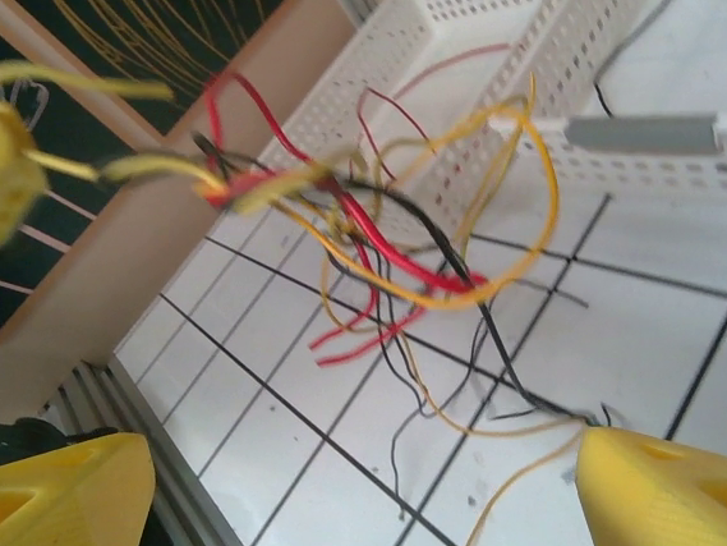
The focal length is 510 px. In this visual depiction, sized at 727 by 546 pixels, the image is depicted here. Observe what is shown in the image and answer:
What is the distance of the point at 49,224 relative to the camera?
651 mm

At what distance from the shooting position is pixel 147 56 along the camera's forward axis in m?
0.68

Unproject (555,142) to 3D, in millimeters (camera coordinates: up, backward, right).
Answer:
(88, -340, 129)

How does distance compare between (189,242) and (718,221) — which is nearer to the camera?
(718,221)

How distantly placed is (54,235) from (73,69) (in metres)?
0.22

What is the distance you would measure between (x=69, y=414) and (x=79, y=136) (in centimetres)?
36.4

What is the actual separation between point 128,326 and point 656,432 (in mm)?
692

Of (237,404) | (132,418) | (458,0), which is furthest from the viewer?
(458,0)

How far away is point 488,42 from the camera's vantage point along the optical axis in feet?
1.87

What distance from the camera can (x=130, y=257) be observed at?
0.72 meters

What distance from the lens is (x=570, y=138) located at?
31.3 centimetres

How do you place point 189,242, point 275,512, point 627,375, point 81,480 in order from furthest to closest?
point 189,242 → point 275,512 → point 627,375 → point 81,480

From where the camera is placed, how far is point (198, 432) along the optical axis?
476 millimetres

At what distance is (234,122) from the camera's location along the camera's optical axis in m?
0.77

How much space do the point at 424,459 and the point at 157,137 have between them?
59.9 cm

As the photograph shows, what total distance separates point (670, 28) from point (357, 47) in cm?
32.5

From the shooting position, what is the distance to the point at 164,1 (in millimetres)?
681

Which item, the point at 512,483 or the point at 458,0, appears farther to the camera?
the point at 458,0

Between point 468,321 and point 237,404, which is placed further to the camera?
point 237,404

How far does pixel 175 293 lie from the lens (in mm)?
666

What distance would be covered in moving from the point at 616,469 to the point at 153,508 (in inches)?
18.38

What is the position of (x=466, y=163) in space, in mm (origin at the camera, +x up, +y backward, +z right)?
(86, -397, 81)

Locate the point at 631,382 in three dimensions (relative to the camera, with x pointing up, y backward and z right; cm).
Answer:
(-6.2, -28.7, 15.2)
